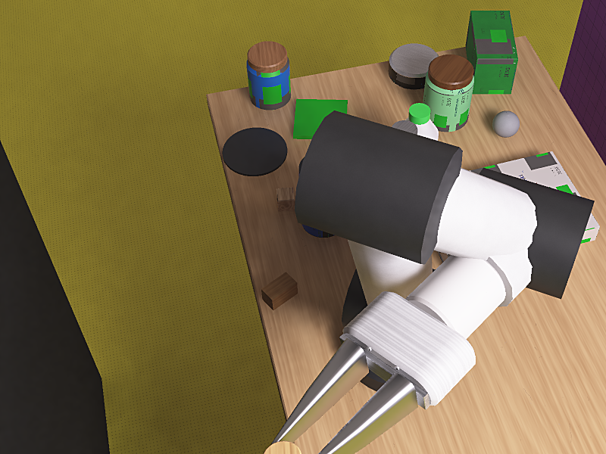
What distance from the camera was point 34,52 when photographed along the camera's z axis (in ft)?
9.363

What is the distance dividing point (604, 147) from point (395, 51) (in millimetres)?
418

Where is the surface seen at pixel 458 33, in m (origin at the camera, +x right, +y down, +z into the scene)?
(0.502, -0.624, 2.850)

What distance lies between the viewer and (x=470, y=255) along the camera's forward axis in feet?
2.710

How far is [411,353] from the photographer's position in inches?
31.28

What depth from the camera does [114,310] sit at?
2.224 meters

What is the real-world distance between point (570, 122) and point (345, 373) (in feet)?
2.578

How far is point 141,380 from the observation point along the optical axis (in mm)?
2099

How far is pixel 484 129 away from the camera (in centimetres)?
141.3

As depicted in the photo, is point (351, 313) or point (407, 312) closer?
point (407, 312)

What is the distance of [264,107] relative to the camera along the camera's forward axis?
56.74 inches

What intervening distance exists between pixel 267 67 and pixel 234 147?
0.442 ft

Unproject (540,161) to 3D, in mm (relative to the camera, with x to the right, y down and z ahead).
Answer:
(355, -98, 1324)

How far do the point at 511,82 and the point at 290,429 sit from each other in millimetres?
854

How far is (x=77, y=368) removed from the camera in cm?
178.2

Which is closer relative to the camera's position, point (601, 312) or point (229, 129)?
point (601, 312)

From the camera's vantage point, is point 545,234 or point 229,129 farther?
point 229,129

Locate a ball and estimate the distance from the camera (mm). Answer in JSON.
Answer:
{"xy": [506, 124], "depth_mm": 1368}
